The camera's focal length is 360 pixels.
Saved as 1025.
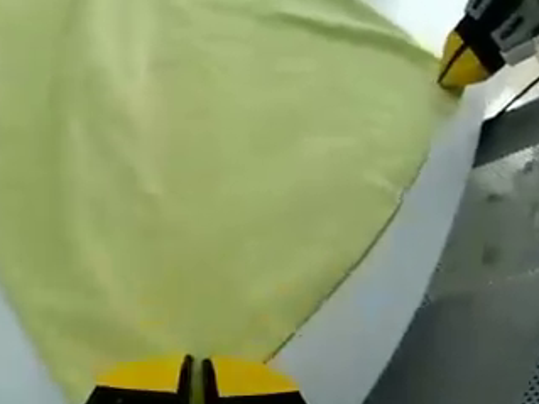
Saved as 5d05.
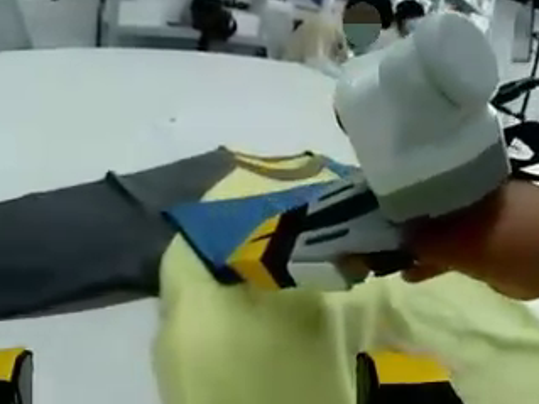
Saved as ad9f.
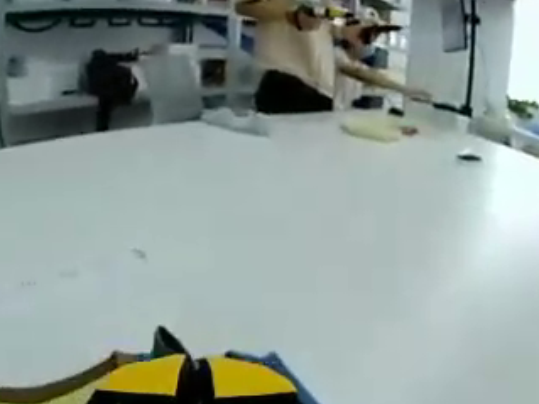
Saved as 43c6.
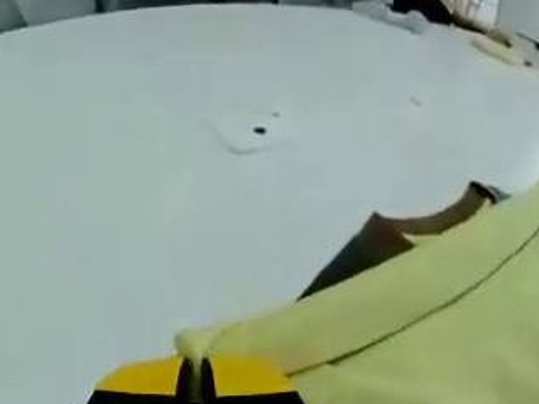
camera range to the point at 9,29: 1182mm
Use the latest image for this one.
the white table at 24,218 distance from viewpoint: 169mm
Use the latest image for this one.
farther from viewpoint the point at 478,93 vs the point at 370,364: the point at 478,93
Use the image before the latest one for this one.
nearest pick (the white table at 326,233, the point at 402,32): the white table at 326,233
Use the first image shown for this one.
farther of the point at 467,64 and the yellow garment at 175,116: the point at 467,64
